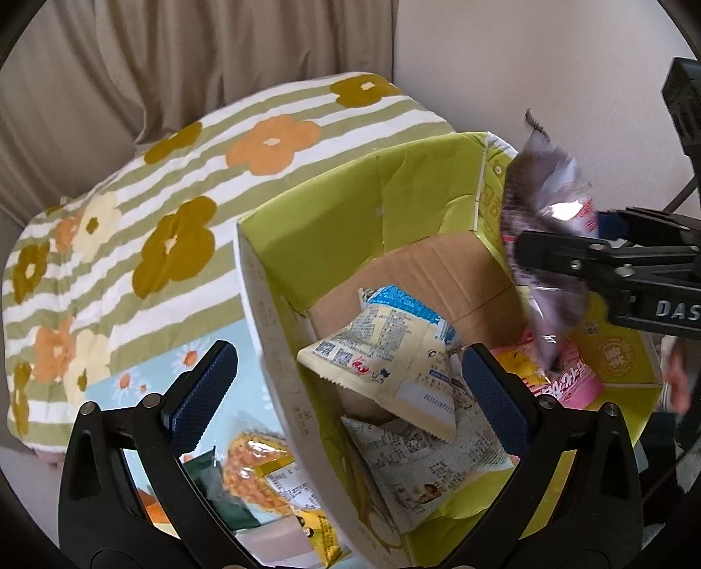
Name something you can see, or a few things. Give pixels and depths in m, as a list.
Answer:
- flowered quilt (132,210): 0.645 m
- green carton (386,206): 0.251 m
- cream packet (386,363): 0.166 m

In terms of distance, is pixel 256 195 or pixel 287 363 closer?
pixel 287 363

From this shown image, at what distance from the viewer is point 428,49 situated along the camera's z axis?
747 mm

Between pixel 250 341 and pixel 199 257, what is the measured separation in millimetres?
372

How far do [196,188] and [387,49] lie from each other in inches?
39.07

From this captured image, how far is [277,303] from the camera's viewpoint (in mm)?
198

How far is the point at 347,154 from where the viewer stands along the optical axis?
0.663 metres

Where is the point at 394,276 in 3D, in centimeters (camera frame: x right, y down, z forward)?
(4.6, 0.8, 28.4)

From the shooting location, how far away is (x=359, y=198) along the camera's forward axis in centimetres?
22.9

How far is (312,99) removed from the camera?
81.7 centimetres

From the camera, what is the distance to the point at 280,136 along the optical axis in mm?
719

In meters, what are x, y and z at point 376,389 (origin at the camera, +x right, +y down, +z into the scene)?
(0.016, 0.076, 0.158)

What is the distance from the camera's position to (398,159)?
22.0cm

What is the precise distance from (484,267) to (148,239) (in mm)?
773

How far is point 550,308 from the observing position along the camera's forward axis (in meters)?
0.122

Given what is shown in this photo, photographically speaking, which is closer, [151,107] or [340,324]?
[340,324]

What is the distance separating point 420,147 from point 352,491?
0.894 feet
